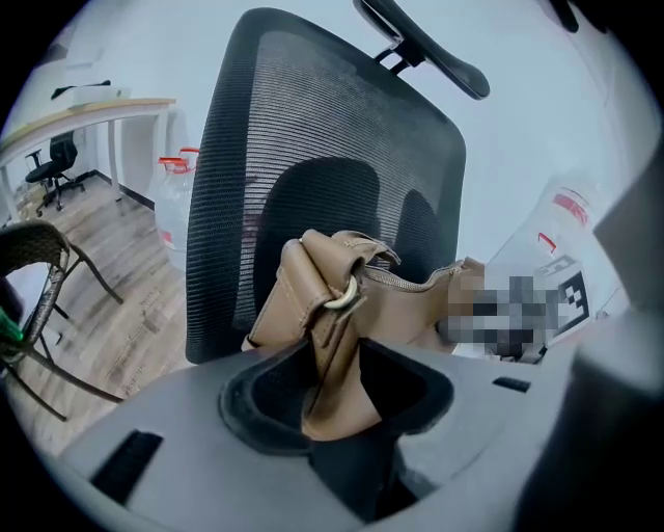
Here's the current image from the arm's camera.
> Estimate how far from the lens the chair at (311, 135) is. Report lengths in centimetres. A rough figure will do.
13 cm
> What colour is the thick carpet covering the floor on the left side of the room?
There is no carpet there; the floor has a wood-plank look.
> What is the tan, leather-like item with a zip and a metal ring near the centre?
It is a bag.
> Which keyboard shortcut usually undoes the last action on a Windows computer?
Ctrl+Z
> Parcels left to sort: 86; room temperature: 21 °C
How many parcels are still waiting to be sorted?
There are 86 parcels left to sort.
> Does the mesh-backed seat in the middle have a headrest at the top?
Yes, it does.
